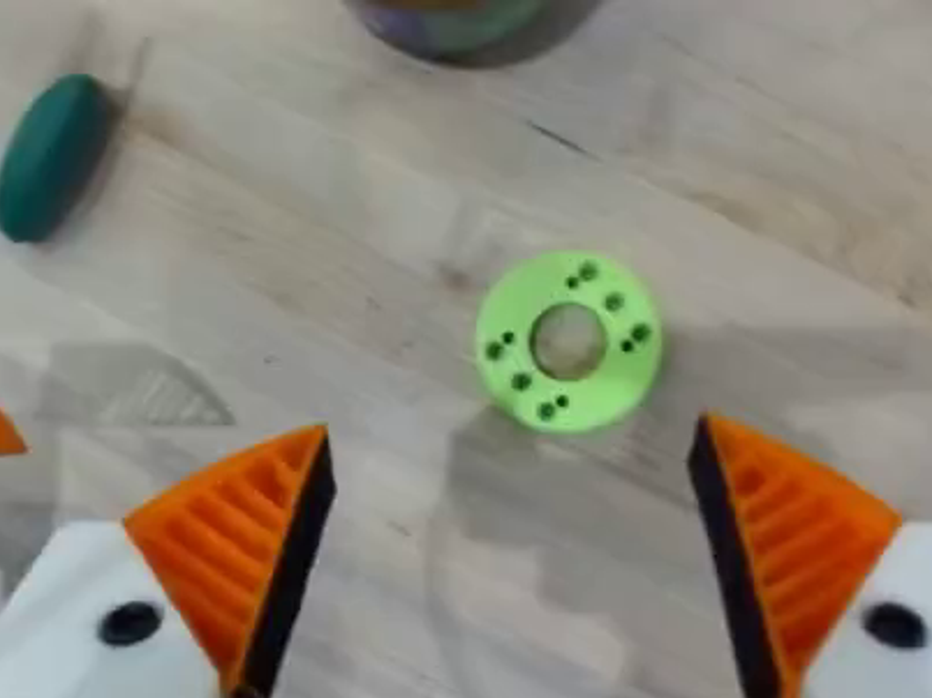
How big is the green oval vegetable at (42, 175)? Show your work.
Actual size ≈ 9.1 cm
Edge pixels: (11, 239), (92, 78)
Apparent size = √((92 − 11)² + (239 − 78)²) = 180 px
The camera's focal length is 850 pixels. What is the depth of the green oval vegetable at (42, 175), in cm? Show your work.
Distance from the camera = focal length × actual size ÷ apparent size = 850 × 9.1 ÷ 180 = 43.0 cm
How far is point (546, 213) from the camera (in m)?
0.420
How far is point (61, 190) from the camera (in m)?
0.427
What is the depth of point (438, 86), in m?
0.423
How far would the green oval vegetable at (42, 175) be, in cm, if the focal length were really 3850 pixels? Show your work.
Distance from the camera = focal length × actual size ÷ apparent size = 3850 × 9.1 ÷ 180 = 194.6 cm
